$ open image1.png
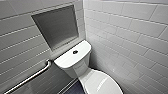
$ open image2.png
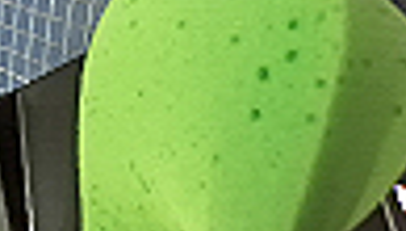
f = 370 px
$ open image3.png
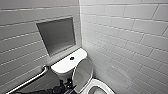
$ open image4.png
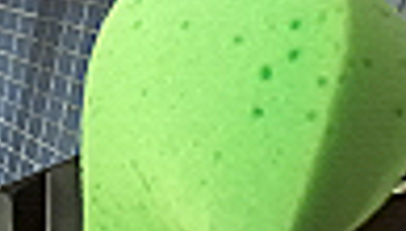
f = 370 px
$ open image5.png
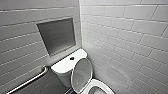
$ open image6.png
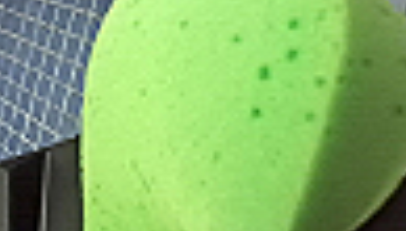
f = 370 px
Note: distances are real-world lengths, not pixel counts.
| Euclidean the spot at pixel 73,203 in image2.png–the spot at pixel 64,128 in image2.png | 0.094 m |
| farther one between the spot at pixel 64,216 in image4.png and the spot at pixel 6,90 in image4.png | the spot at pixel 6,90 in image4.png |
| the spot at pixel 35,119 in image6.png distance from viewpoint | 0.790 m |
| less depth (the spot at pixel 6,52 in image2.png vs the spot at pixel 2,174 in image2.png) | the spot at pixel 2,174 in image2.png |
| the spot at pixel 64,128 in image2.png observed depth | 0.447 m |
